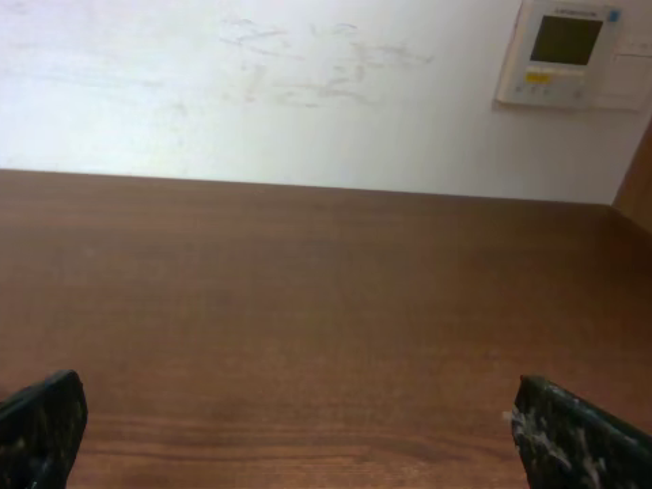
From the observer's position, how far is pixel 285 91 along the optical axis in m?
0.562

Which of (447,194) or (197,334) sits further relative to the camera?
(447,194)

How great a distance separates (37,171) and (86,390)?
16.32 inches

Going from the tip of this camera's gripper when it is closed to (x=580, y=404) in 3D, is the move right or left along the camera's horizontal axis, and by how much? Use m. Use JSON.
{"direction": "right", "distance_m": 0.050}

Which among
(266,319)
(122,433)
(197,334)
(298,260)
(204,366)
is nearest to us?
(122,433)

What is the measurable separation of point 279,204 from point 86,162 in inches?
10.55

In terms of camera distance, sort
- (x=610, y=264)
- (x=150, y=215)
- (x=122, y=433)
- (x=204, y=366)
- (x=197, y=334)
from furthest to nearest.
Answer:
(x=610, y=264), (x=150, y=215), (x=197, y=334), (x=204, y=366), (x=122, y=433)

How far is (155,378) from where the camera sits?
30.4 cm

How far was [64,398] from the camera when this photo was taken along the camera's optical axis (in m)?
0.084

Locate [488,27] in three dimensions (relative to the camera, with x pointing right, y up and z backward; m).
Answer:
(0.201, 0.269, -0.554)

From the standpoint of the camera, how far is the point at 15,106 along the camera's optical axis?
52.8 centimetres

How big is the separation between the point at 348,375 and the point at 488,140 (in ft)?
1.447

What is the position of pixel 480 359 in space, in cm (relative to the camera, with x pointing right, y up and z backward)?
(12.5, -9.3, -36.5)

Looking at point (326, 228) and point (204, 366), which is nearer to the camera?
point (204, 366)

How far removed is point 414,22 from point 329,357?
1.386 ft

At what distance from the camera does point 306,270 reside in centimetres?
44.6

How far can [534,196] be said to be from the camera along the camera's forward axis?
2.255ft

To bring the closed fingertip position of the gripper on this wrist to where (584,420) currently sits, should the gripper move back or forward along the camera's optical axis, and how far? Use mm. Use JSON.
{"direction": "back", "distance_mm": 19}

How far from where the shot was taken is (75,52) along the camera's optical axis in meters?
0.506

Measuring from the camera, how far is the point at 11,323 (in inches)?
12.94

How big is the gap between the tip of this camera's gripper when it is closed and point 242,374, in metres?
0.238

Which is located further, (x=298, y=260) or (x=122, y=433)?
(x=298, y=260)

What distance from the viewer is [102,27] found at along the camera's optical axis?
1.632 ft

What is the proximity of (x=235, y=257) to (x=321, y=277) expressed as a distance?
3.59 inches

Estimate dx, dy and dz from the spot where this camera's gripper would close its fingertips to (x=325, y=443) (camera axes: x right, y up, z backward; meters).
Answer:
(0.005, -0.092, -0.184)

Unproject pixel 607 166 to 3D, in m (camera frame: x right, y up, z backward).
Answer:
(0.419, 0.117, -0.676)

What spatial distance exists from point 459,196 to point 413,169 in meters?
0.087
